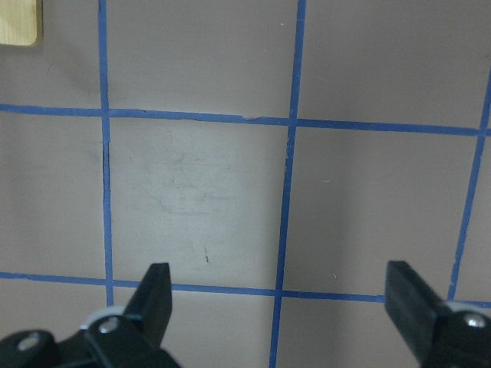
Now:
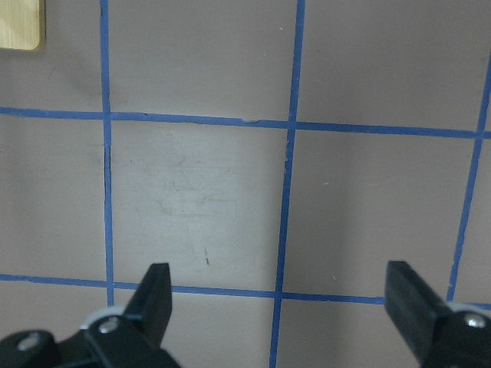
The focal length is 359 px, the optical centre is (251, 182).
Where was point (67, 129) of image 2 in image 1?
[65, 126]
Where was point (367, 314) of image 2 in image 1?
[367, 313]
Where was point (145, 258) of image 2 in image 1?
[144, 256]
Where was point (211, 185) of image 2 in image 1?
[211, 183]
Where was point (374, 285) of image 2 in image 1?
[374, 284]
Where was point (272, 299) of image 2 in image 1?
[272, 297]
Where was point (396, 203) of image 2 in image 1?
[397, 201]
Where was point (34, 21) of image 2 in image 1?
[31, 17]
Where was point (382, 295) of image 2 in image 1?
[382, 294]
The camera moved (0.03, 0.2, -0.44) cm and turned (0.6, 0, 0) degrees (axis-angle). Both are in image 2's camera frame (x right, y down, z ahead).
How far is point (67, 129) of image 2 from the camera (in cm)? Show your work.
Same point in image 1: (65, 126)
Lens distortion: small
Corrected for the turn = (65, 126) rotated by (-0.6, 0, 0) degrees = (65, 130)
Disparity in x = 65 - 67 = -2 px, too small to triangulate
Depth: about 46.9 cm
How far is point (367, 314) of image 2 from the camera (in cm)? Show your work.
Same point in image 1: (367, 313)
Lens distortion: small
Corrected for the turn = (367, 313) rotated by (-0.6, 0, 0) degrees = (367, 317)
Disparity in y = 317 - 314 = 3 px, too small to triangulate
Depth: about 51.0 cm
